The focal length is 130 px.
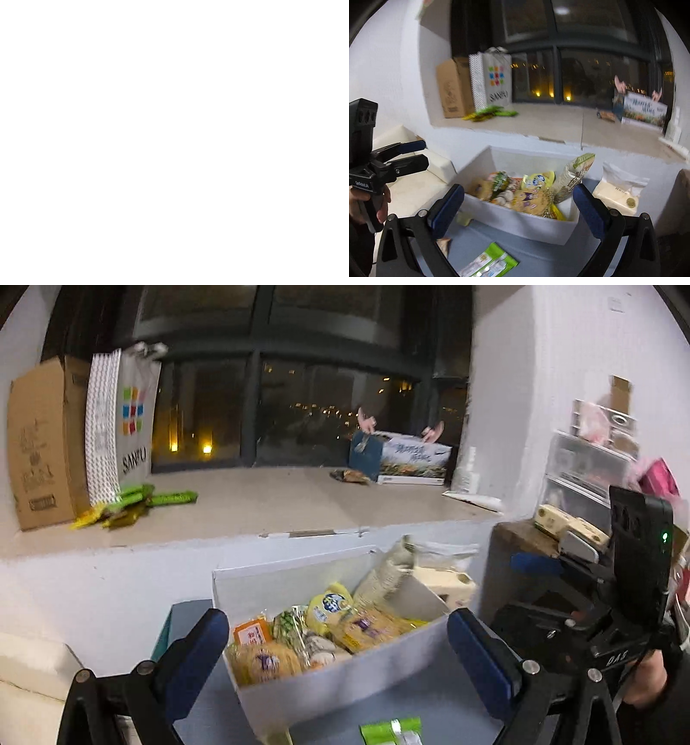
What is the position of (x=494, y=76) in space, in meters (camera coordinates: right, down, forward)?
(-0.144, -0.466, 0.758)

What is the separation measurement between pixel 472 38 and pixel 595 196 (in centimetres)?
136.0

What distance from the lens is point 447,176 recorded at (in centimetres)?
78.9

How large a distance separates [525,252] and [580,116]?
0.612m

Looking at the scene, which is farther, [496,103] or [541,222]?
[496,103]

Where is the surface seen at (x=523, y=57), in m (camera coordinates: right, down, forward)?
(0.047, -0.655, 0.787)

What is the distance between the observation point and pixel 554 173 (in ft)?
1.195

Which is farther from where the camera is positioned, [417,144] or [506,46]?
[506,46]

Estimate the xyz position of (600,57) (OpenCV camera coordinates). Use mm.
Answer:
(523, -561, 543)

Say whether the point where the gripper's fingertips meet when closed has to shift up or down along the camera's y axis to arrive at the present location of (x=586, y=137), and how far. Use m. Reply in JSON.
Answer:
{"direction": "up", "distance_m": 0.068}

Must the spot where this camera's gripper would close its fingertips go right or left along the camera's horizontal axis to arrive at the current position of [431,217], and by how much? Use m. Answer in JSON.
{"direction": "left", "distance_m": 0.054}

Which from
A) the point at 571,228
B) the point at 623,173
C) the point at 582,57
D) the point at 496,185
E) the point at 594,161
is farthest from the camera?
the point at 582,57

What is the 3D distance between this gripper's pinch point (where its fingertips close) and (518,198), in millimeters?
152

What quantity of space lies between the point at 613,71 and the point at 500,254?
1004mm

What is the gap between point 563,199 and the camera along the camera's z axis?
0.311 m

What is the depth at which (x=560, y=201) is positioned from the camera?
318mm

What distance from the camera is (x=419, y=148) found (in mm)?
185

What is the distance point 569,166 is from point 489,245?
0.821 ft

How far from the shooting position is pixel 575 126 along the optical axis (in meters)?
0.479

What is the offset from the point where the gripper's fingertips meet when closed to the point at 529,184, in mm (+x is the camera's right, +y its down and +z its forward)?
(31, 65, 218)

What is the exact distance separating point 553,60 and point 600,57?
32.6 centimetres

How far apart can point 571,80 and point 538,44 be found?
332mm

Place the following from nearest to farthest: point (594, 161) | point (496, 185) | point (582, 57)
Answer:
1. point (496, 185)
2. point (594, 161)
3. point (582, 57)

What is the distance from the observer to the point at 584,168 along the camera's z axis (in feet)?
0.734

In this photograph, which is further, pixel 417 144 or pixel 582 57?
pixel 582 57

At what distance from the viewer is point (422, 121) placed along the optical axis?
792mm

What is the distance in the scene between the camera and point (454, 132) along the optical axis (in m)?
0.629
